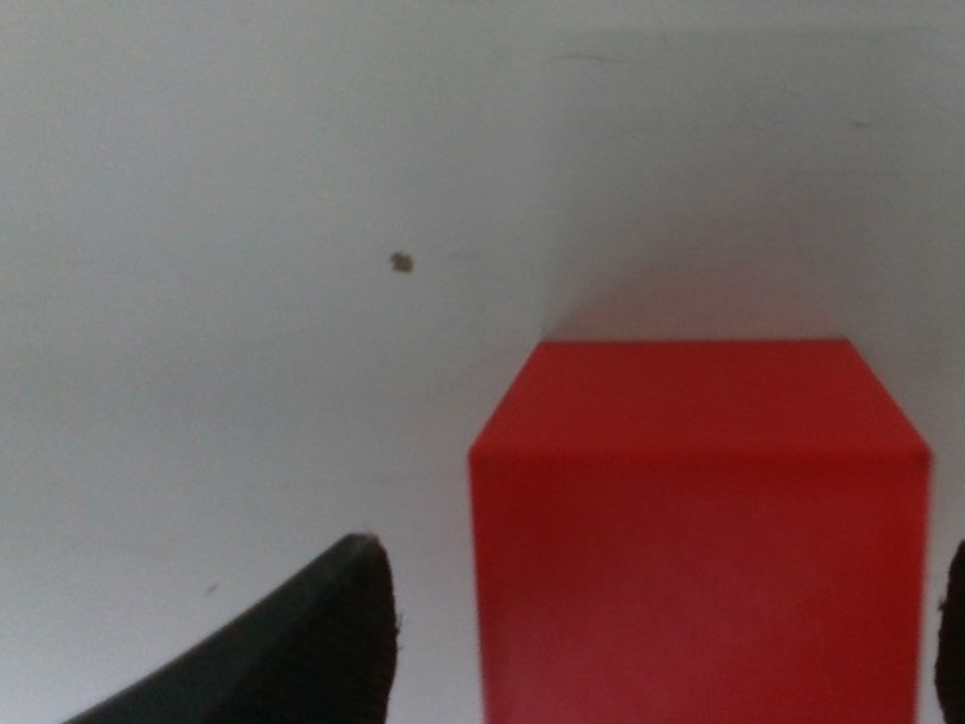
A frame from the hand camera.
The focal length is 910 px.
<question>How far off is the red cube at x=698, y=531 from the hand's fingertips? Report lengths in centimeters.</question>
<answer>roughly 2.4 centimeters</answer>
